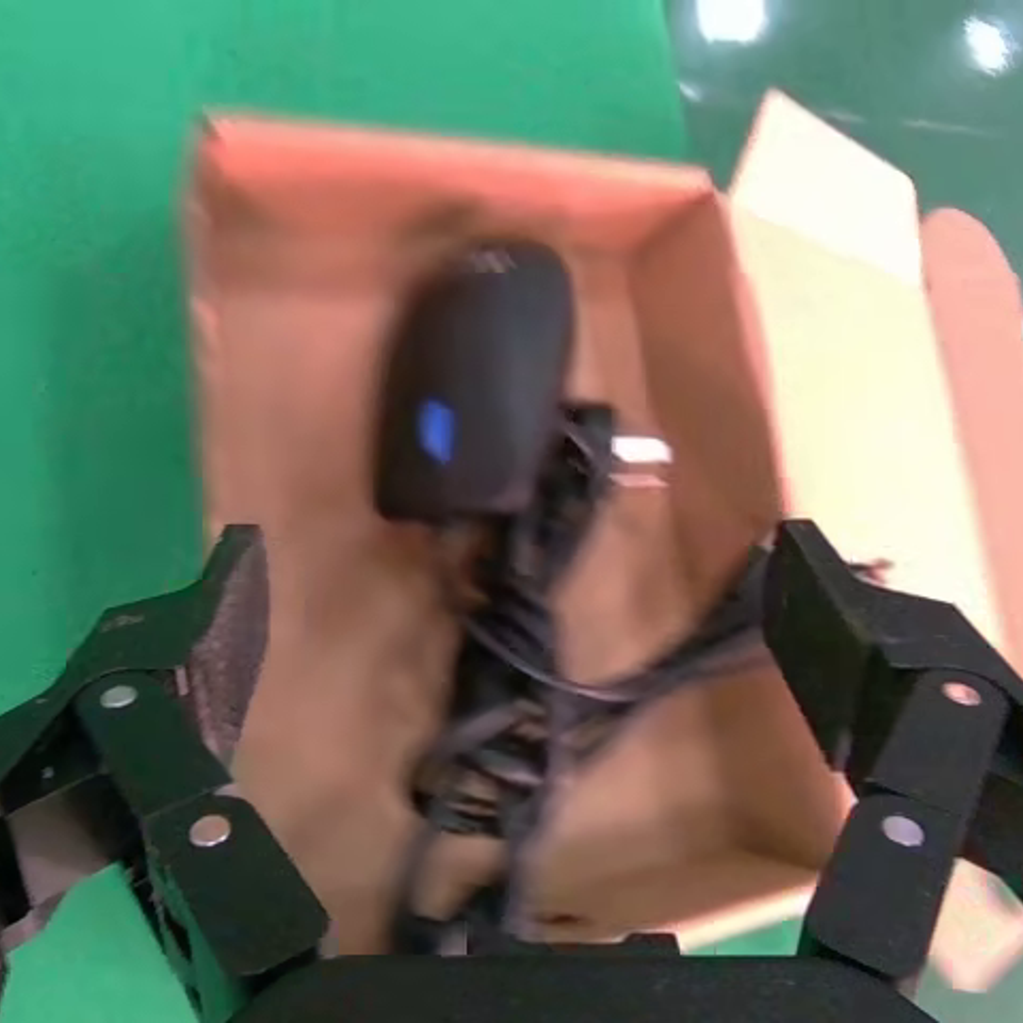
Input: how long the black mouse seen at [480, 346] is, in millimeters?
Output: Around 83 mm
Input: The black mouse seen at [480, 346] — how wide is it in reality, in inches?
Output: Around 2.1 in
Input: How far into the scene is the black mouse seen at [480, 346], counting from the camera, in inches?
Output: Around 10.4 in
